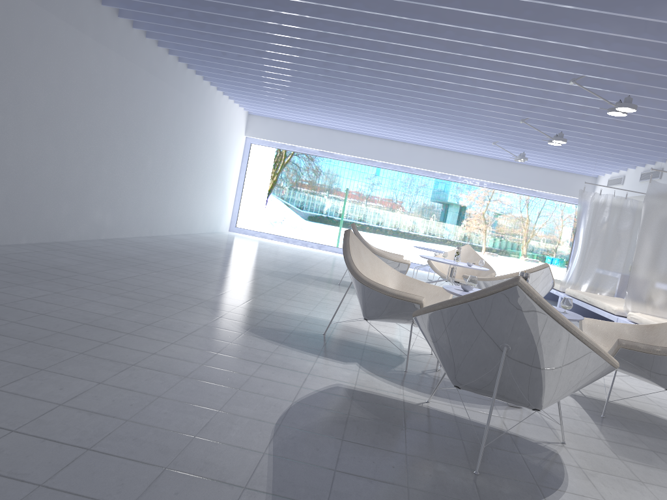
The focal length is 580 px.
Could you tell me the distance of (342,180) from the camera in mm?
13455

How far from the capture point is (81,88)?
5811mm

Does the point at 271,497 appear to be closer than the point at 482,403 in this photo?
Yes

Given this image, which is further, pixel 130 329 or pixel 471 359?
pixel 130 329

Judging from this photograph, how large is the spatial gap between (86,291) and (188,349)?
129cm

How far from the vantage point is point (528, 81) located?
229 inches

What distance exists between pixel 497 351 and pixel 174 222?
294 inches

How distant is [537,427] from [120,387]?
1.98 m

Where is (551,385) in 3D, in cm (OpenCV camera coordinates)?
(87, 54, 232)

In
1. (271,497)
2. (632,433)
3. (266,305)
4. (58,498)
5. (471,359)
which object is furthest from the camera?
(266,305)

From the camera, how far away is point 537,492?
2.10 meters

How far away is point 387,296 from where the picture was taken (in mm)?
3402

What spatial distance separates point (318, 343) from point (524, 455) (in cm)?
160

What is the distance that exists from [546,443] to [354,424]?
3.08 feet

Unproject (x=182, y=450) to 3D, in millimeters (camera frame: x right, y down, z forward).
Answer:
(-494, 656, 1892)

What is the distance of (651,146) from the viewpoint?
7.70 m

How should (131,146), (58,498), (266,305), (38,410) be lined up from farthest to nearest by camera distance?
(131,146) > (266,305) > (38,410) > (58,498)

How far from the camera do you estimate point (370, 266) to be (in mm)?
4056

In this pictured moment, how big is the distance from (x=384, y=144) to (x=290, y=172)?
2.89 metres

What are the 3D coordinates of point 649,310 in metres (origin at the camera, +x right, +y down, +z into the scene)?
(3.49, 0.67, 6.38)

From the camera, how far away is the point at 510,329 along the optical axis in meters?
2.22

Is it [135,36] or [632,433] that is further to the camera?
[135,36]

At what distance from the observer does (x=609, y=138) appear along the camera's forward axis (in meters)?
7.75
